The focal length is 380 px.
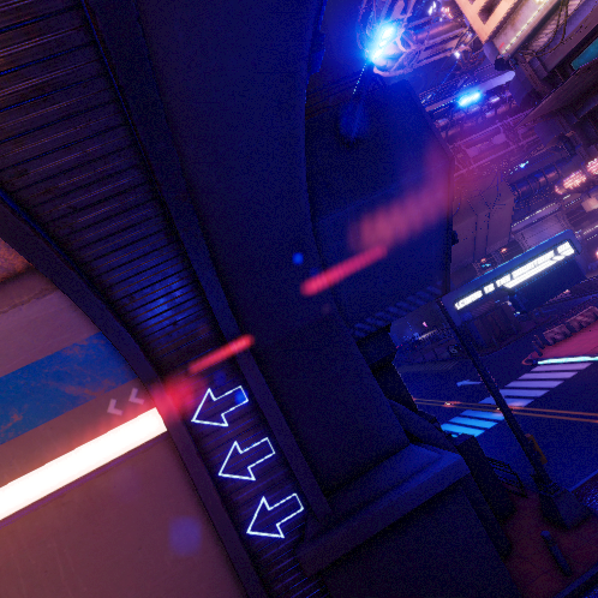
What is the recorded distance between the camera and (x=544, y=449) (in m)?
15.8

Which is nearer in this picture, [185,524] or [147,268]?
[147,268]

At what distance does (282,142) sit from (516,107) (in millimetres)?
34900

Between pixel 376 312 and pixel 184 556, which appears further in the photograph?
pixel 376 312

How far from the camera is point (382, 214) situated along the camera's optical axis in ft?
36.8

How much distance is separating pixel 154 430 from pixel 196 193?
6.13 meters

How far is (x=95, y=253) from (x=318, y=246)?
5967 millimetres

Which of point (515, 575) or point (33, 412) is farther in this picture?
point (515, 575)

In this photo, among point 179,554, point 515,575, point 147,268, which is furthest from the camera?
point 515,575

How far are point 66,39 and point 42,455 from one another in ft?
27.6

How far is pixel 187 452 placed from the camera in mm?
8509

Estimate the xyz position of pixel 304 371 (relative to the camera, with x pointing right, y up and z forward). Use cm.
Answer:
(11, -185, 967)

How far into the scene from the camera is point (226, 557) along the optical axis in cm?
886

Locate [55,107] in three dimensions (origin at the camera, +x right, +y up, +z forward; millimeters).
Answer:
(-2602, 2035, 4035)

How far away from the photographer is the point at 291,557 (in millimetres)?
8607

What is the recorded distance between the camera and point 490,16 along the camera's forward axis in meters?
21.9

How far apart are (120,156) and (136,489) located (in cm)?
762

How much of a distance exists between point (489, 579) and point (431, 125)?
11729 millimetres

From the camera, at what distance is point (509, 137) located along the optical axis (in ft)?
108

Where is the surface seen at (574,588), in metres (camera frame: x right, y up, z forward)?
(6.40, -6.79, 9.09)

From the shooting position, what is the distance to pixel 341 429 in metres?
9.52

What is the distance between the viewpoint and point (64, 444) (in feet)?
27.3

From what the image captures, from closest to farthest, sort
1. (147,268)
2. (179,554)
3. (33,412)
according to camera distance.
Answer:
1. (147,268)
2. (33,412)
3. (179,554)
